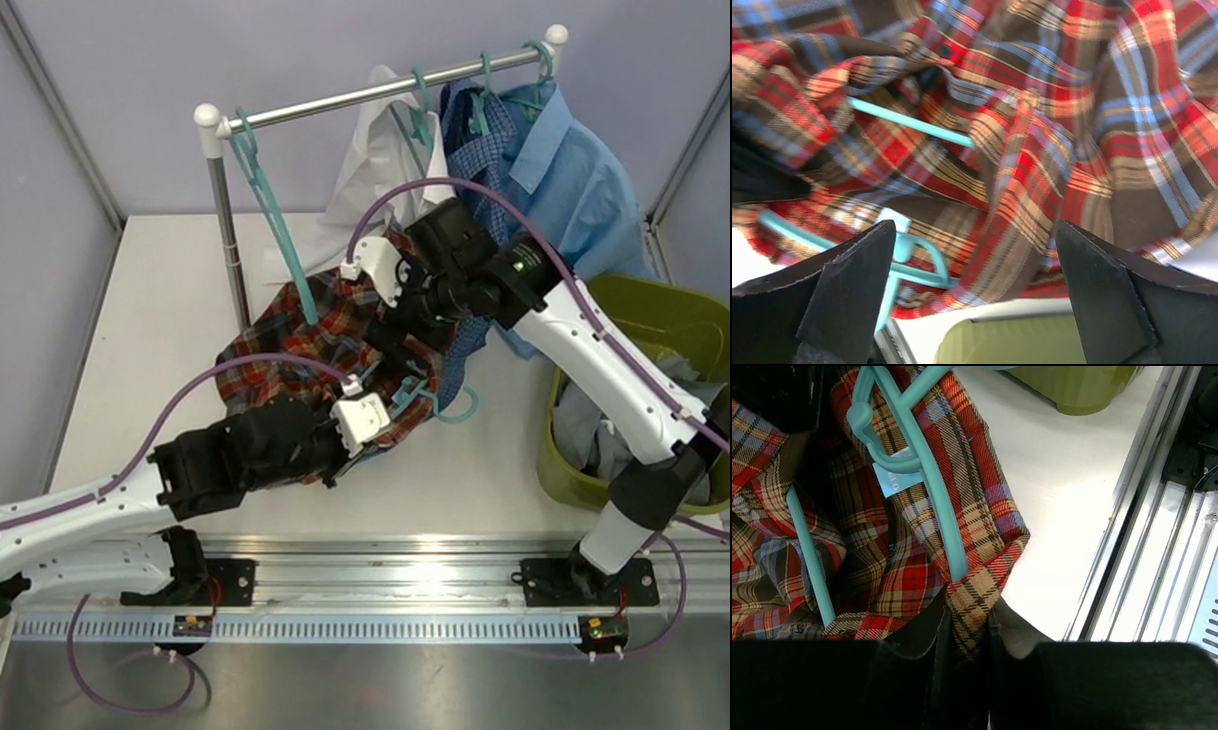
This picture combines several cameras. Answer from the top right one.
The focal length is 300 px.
Which sits in front relative to the camera, the point at (739, 206) or the point at (928, 327)? Comparing how far the point at (739, 206) and the point at (928, 327) are from the camera, the nearer is the point at (739, 206).
Give me the depth of the point at (756, 61). The point at (756, 61) appears at a camera distance of 17.2 centimeters.
Determine the distance from the point at (758, 77) to the point at (739, 206). The distance of the point at (758, 77) from the point at (739, 206) is about 7.6 centimeters.
I need the actual distance from the point at (772, 138) to the point at (1203, 291), not the on-screen one. The distance from the point at (772, 138) to the point at (1203, 291) is 22.1 centimeters.
the camera and the point at (758, 77) less than 7.1 centimeters apart? Answer yes or no. No
please estimate depth for the point at (1203, 291) The point at (1203, 291) sits 5.4 centimeters from the camera.
